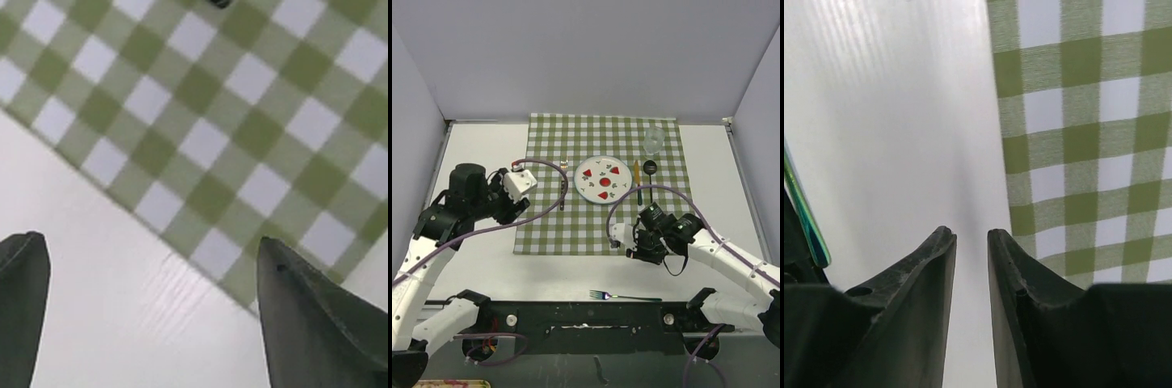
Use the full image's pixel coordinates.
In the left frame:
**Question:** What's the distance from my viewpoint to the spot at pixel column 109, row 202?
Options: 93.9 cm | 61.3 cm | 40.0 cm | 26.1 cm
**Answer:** 40.0 cm

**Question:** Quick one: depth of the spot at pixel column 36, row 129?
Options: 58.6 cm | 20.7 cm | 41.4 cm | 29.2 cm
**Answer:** 41.4 cm

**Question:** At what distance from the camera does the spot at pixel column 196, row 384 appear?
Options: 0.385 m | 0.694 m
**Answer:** 0.385 m

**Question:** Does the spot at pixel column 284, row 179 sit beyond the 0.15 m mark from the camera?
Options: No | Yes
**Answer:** Yes

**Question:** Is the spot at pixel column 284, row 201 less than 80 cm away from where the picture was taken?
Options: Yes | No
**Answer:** Yes

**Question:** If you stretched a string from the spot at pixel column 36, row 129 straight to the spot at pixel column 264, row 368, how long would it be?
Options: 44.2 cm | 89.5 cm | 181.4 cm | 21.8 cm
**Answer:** 21.8 cm

